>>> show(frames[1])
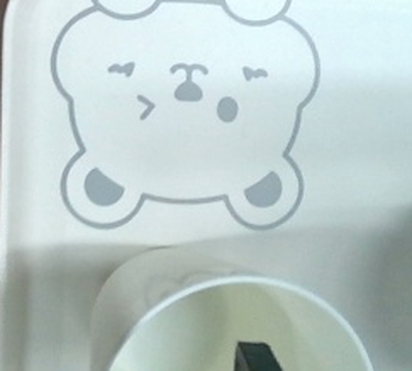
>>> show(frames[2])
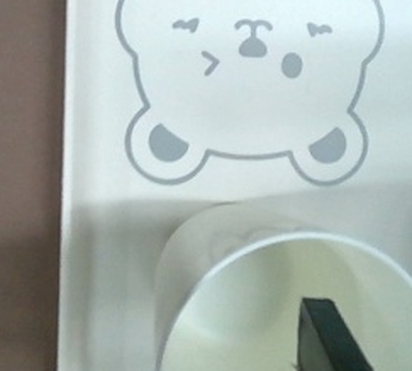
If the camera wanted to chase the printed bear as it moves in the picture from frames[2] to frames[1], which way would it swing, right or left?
left

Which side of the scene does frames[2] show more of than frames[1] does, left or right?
left

